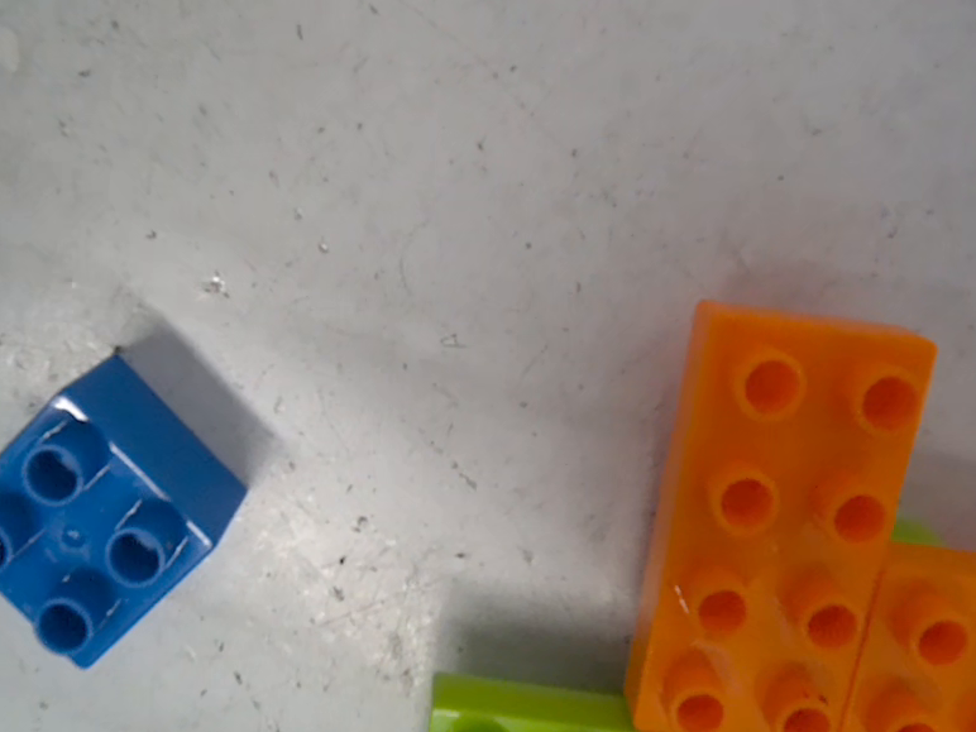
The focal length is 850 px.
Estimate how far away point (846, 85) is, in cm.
13.0
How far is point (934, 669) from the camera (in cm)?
12.5
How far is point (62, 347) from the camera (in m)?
0.141
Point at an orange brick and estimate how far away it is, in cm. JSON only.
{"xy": [800, 397], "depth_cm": 11.7}
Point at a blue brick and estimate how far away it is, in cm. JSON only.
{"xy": [85, 524], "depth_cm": 12.8}
